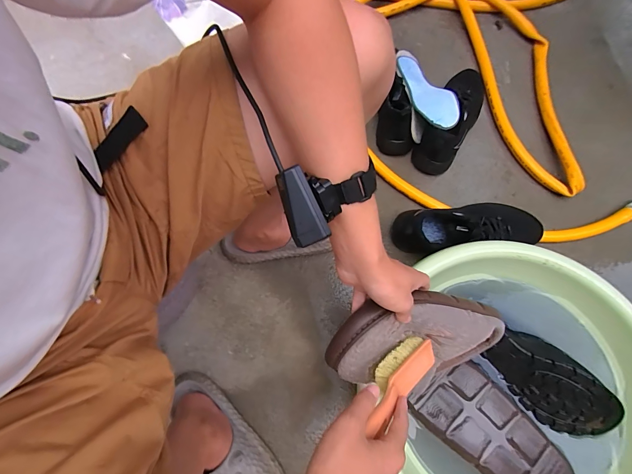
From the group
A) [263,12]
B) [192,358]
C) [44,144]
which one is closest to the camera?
[44,144]

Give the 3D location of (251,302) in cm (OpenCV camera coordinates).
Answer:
(-14.4, 14.7, 72.3)

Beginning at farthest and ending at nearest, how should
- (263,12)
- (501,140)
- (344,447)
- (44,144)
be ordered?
1. (501,140)
2. (344,447)
3. (263,12)
4. (44,144)

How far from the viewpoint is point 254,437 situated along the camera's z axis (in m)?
0.622

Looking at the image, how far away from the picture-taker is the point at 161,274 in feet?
1.417

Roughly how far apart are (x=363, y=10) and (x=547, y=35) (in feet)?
3.132

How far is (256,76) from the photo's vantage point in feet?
0.950

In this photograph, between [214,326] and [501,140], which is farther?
[501,140]

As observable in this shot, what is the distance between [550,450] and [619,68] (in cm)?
99.6

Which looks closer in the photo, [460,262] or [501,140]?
[460,262]

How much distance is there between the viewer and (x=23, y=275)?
0.717 ft

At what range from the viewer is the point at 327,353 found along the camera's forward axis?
41.8 cm

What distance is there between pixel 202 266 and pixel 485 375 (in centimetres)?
61.9

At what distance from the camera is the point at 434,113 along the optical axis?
711 mm

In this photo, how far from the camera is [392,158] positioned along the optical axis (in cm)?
83.3

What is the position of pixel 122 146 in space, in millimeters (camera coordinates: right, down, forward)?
(-212, -100, 355)

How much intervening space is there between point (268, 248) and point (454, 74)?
660mm

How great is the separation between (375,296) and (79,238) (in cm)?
26.4

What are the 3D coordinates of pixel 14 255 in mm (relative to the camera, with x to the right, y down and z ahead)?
(-197, 12, 211)

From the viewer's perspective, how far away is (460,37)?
95.4 centimetres

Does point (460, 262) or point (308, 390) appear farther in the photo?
point (308, 390)

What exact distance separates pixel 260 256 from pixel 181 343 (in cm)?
25.1

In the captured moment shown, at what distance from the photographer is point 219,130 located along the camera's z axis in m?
0.333
